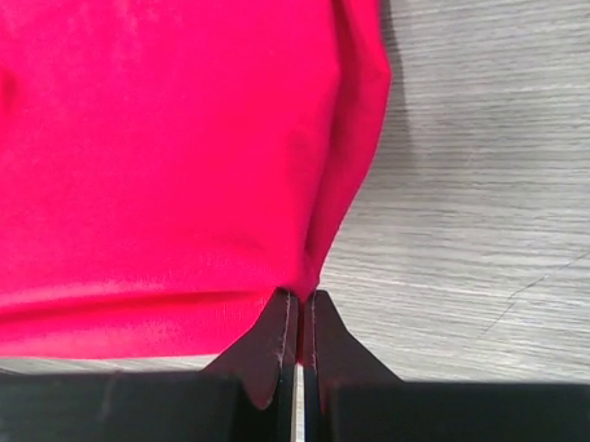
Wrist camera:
1. is point (500, 219) further away than 9 centimetres from cam
yes
2. is point (342, 305) further away than 60 centimetres from cam
no
3. is point (519, 142) further away than 30 centimetres from cam
no
4. is point (564, 38) further away than 10 centimetres from cam
yes
5. is point (406, 177) further away than 40 centimetres from cam
no
6. is point (436, 393) further away than 2 centimetres from cam
yes
7. Checking: how far is point (64, 237) from my camera right now, in centimetres? A rough figure will do. Digits only.
22
8. From point (436, 393), how far is point (564, 38), in centimetres? A rough figure will do. Digits only.
18
